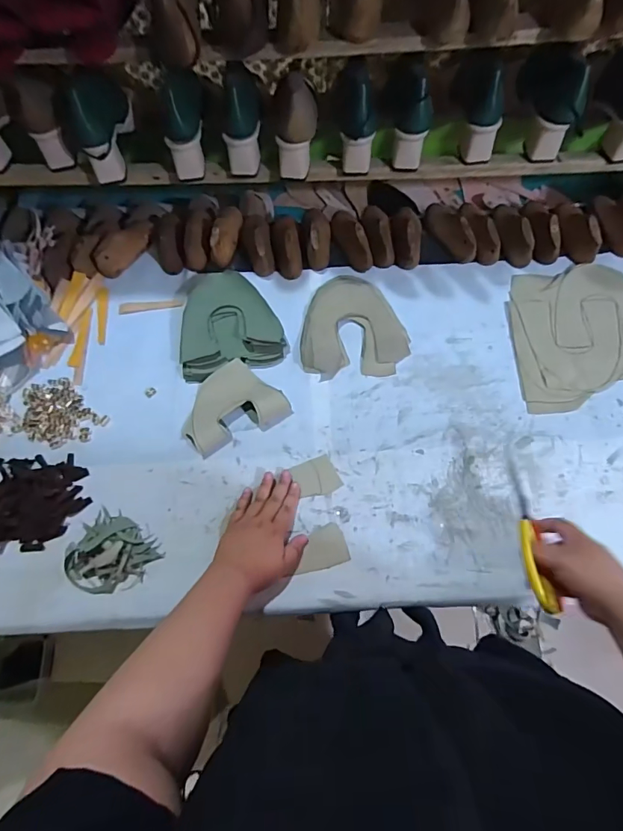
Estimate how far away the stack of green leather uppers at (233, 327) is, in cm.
74.2
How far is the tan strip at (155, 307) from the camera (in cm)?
78.7
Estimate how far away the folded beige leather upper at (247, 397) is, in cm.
68.7
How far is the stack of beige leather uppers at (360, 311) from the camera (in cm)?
73.9
